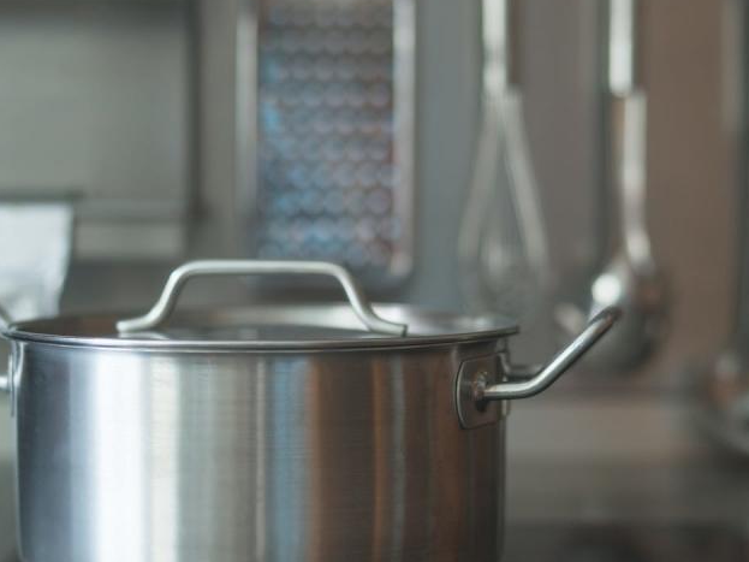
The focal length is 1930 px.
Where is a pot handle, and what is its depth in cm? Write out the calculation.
Location: (260, 268)
Endpoints: (118, 321), (404, 326)
Apparent size = √((404 - 118)² + (326 - 321)²) = 286 px
Actual size ≈ 11.8 cm
Depth = focal length × actual size / apparent size = 1930 × 11.8 / 286 = 79.6 cm
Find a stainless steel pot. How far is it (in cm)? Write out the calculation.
Location: (260, 459)
Endpoints: (19, 459), (500, 463)
Apparent size = √((500 - 19)² + (463 - 459)²) = 481 px
Actual size ≈ 18.9 cm
Depth = focal length × actual size / apparent size = 1930 × 18.9 / 481 = 75.8 cm
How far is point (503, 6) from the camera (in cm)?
111.5
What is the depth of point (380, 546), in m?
0.759
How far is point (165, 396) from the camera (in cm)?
74.6
